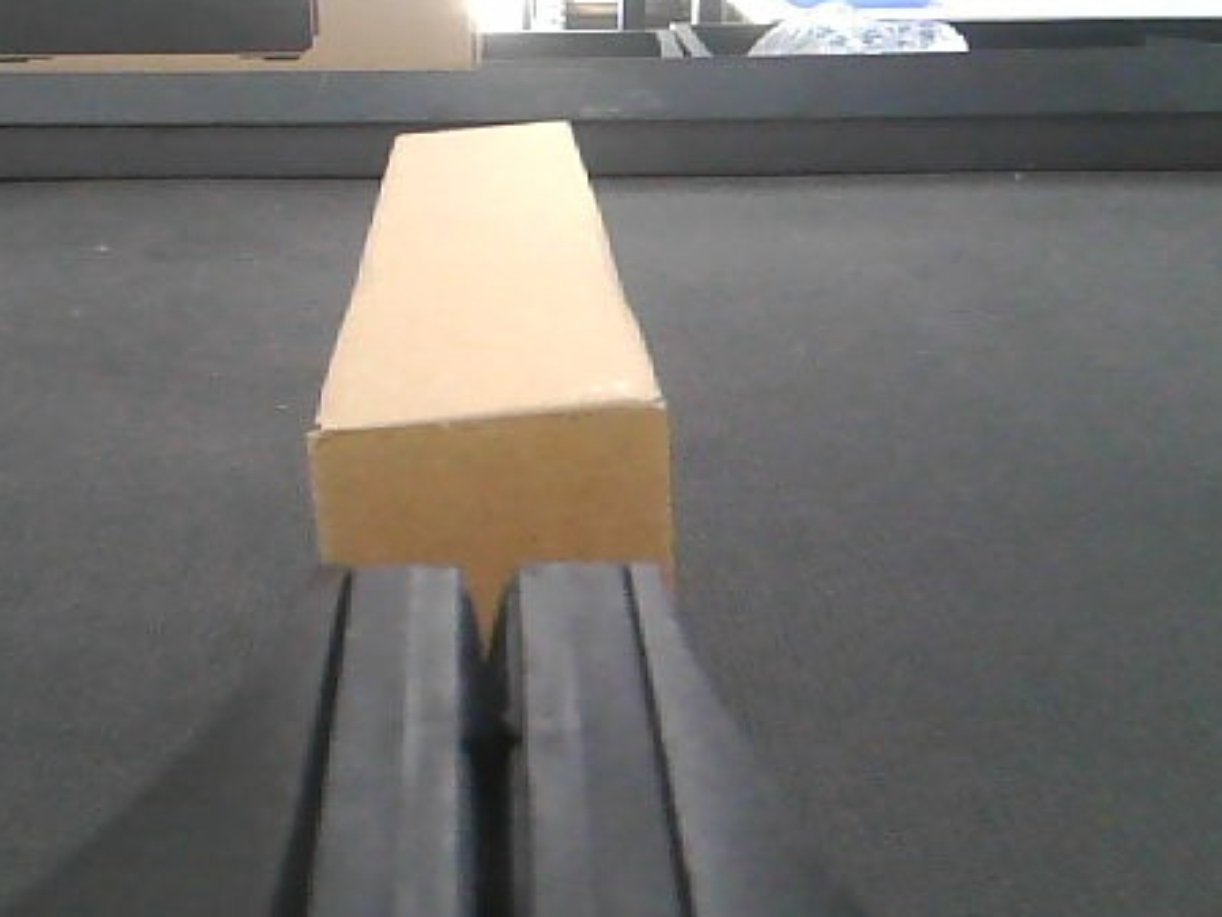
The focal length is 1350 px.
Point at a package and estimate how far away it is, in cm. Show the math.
Location: (493, 360)
Endpoints: (321, 395), (652, 362)
Size in pixels = sqrt((652 - 321)**2 + (395 - 362)**2) = 333 px
Real size ~ 5.1 cm
Distance from the camera = focal length * real size / size in pixels = 1350 * 5.1 / 333 = 20.7 cm
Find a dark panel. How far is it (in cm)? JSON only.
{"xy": [142, 1], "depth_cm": 95.2}
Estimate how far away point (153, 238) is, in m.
0.82
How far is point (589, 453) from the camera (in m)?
0.19
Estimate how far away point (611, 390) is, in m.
0.20
